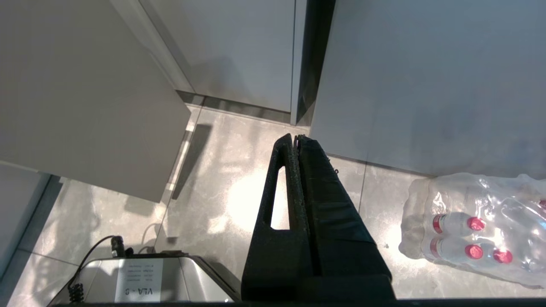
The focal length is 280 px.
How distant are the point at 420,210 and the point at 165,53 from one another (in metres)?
0.828

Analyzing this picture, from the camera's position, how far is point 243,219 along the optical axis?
817mm

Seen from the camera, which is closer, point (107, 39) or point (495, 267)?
point (107, 39)

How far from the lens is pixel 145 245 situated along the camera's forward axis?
808 mm

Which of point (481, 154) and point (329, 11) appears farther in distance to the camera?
point (481, 154)

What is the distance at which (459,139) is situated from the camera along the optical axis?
55.6 cm

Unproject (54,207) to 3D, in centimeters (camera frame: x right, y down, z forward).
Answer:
(-68.6, 16.4, 84.9)

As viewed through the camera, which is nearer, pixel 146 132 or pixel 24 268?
pixel 146 132

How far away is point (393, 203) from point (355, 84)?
481 millimetres

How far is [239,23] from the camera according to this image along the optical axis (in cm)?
51.3

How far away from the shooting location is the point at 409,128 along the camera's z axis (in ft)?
1.858

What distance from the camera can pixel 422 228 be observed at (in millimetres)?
790

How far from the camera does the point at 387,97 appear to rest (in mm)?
485

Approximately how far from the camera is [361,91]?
1.596 ft

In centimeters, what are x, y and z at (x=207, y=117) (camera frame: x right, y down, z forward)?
(-21.9, -12.5, 91.4)

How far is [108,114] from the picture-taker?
1.643 ft

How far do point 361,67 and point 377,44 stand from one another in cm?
5.6

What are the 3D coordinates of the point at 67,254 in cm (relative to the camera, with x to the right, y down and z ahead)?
(-61.4, 29.9, 81.0)

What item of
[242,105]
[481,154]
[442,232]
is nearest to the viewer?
[481,154]

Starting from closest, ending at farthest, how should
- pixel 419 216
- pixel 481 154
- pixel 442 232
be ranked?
pixel 481 154 < pixel 442 232 < pixel 419 216

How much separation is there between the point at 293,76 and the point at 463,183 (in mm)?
514

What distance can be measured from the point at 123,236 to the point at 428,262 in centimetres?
89.6

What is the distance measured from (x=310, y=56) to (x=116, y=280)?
645 millimetres
